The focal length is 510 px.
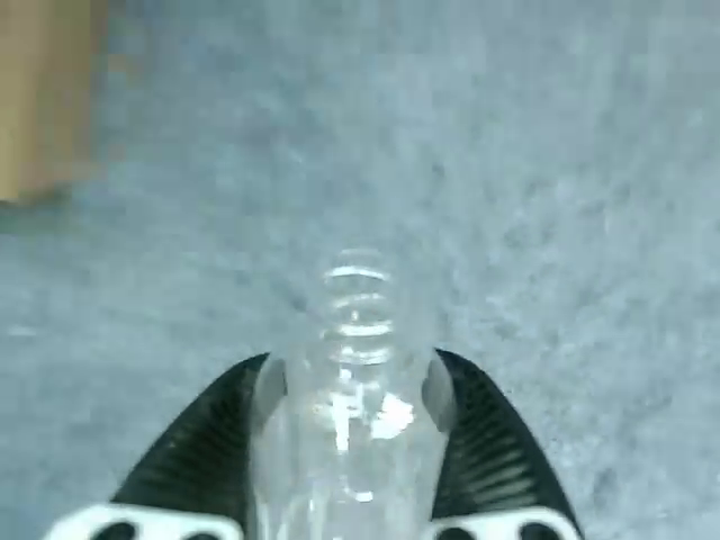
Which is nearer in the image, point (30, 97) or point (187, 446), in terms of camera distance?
point (187, 446)

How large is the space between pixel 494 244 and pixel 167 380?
138 millimetres

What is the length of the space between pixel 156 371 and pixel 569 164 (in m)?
0.174

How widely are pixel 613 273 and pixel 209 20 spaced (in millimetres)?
168

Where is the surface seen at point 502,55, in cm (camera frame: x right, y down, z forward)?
(4.2, -7.0, 16.7)

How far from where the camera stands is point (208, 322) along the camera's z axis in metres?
0.195

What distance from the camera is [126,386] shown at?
0.201m

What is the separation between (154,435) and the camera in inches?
8.22

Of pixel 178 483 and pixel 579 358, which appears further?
pixel 579 358

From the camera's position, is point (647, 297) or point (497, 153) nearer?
point (497, 153)

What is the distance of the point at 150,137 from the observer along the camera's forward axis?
17.2 cm

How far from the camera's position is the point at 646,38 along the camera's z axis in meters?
0.166

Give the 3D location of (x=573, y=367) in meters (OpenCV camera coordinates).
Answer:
(0.082, 0.040, 0.208)

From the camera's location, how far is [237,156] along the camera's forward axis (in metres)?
0.175

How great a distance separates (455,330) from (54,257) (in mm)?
151

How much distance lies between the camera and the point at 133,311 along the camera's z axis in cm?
19.2

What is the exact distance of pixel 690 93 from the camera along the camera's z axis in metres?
0.173

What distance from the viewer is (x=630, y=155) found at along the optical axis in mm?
179

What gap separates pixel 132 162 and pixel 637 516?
0.857 feet

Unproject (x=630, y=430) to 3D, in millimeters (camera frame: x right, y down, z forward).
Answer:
(111, 69, 219)

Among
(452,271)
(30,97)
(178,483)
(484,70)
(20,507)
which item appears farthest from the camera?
(20,507)

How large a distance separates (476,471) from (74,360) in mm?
173

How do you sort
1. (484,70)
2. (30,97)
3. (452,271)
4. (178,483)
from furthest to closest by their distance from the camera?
1. (452,271)
2. (484,70)
3. (30,97)
4. (178,483)
